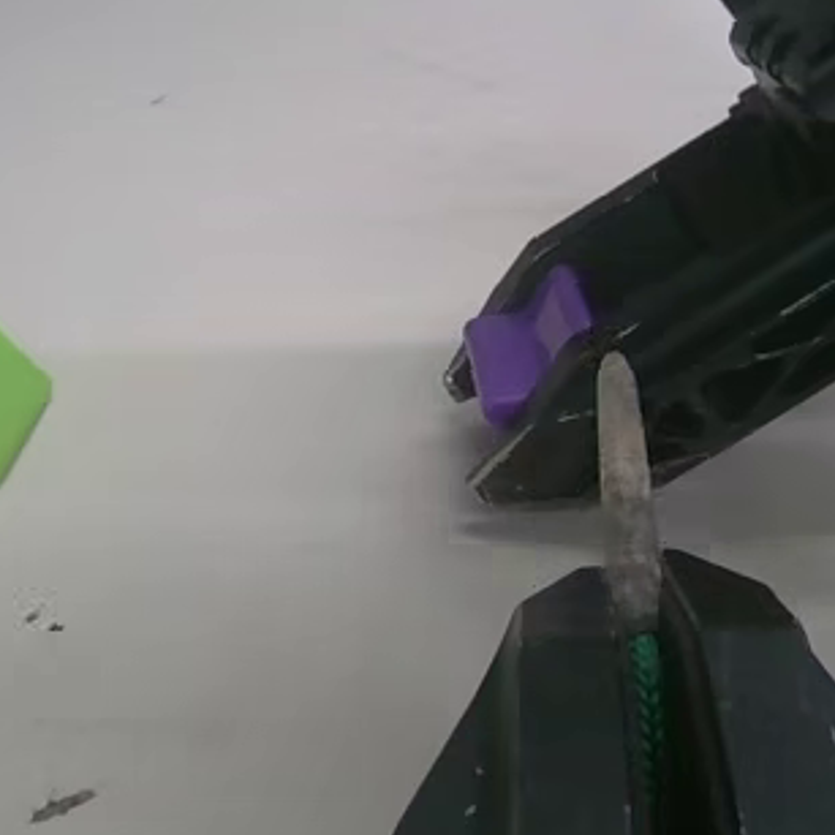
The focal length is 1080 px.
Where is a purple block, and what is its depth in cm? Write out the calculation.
Pixel: (515, 344)
Endpoints: (478, 380), (588, 311)
Span in pixels = sqrt((588 - 478)^2 + (380 - 311)^2) = 130 px
Real span: about 2.2 cm
Depth = focal length * real span / span in pixels = 1080 * 2.2 / 130 = 18.3 cm
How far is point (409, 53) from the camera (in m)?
0.374
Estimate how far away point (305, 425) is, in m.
0.203
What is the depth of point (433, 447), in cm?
19.8
